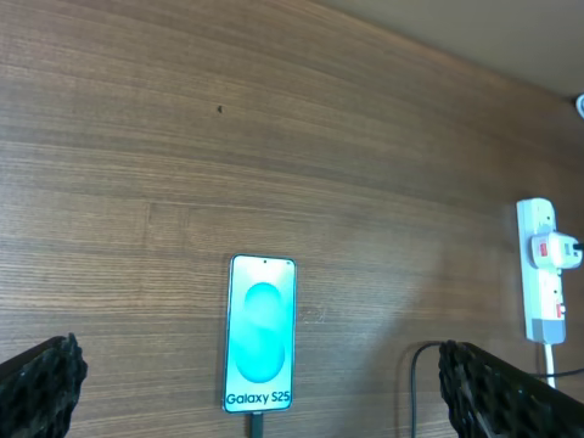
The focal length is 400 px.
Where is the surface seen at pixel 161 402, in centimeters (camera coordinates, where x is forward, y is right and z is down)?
(33.2, -11.3, 15.8)

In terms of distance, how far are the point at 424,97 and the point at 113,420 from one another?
0.53 m

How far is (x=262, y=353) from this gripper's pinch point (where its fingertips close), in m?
0.29

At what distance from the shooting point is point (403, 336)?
46.6 centimetres

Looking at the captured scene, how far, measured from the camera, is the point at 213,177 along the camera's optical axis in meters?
0.39

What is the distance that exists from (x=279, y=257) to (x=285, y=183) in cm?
8.1

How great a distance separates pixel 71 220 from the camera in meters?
0.32

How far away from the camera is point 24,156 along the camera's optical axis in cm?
31.4

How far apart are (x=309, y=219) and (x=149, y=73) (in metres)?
0.22

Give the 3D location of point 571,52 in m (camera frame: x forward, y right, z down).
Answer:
(0.608, 0.414, -0.247)

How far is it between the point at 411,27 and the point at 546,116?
0.32 m

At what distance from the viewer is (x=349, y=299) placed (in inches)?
17.33

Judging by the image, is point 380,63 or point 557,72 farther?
point 557,72

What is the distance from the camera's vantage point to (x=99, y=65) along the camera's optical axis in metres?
0.35

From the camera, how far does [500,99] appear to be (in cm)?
63.7

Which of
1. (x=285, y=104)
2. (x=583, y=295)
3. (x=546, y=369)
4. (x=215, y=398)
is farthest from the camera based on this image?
(x=583, y=295)

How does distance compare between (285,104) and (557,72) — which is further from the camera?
(557,72)

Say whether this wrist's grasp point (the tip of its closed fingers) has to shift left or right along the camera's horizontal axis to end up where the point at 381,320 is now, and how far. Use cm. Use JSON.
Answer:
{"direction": "right", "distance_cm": 10.8}

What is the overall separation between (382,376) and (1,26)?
504mm

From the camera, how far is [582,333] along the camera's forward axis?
631mm

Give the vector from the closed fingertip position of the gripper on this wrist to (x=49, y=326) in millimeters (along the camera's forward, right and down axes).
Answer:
(207, -187, 52)

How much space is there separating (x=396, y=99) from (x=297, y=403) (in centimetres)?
39.0

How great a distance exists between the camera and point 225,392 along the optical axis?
35.3 cm

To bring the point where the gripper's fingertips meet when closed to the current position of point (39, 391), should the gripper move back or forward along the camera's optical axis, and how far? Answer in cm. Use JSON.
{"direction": "back", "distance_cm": 1.7}

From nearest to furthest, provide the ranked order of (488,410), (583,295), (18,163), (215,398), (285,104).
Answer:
1. (488,410)
2. (18,163)
3. (215,398)
4. (285,104)
5. (583,295)

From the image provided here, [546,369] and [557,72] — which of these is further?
[557,72]

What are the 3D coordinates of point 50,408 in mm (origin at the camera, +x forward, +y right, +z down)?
(82, -53, 41)
